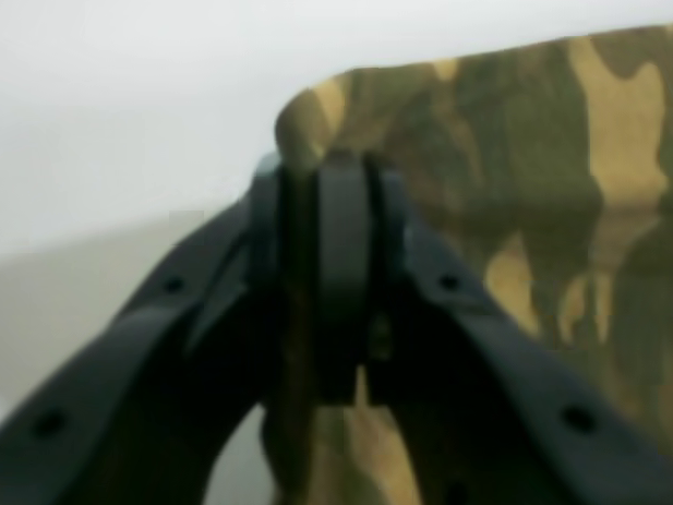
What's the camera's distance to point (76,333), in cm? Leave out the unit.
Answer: 24.1
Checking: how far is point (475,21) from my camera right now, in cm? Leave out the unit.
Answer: 23.3
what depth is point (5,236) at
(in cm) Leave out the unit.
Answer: 24.9
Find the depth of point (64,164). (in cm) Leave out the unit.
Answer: 24.8
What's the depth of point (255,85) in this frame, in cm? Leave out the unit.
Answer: 24.2
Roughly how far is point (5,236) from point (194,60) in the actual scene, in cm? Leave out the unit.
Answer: 11.0
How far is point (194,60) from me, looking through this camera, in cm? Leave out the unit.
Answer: 24.6
